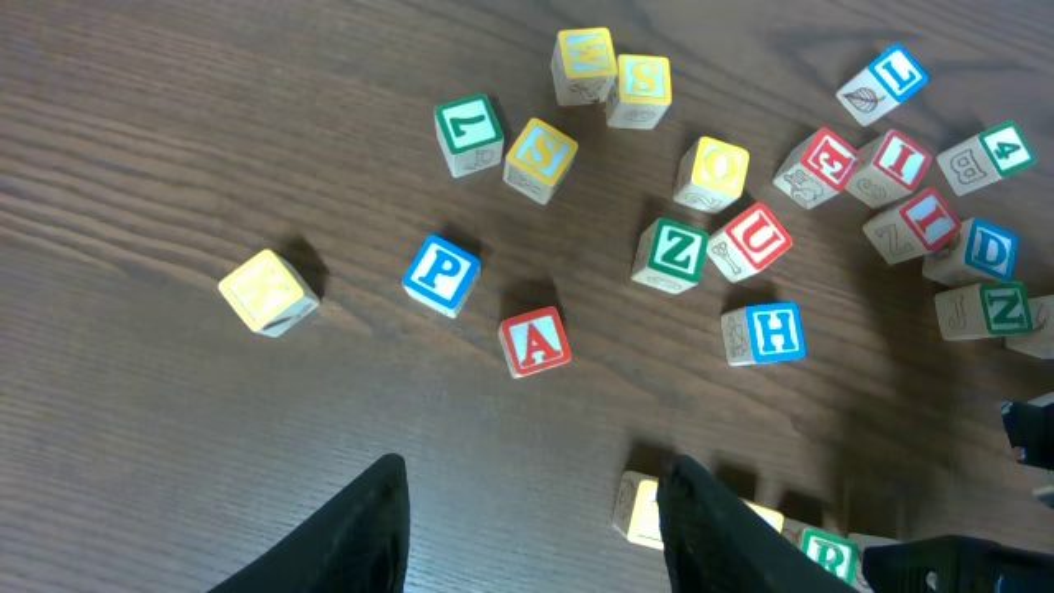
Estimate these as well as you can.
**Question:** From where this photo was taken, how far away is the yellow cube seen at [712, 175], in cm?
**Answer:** Approximately 29.5 centimeters.

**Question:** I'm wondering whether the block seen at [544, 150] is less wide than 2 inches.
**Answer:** yes

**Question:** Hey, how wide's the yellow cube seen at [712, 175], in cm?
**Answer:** About 3.5 centimeters, judging by the image.

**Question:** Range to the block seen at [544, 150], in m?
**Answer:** It's 0.286 meters away.

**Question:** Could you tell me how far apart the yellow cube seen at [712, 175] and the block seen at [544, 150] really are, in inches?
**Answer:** Best guess: 3.7 inches.

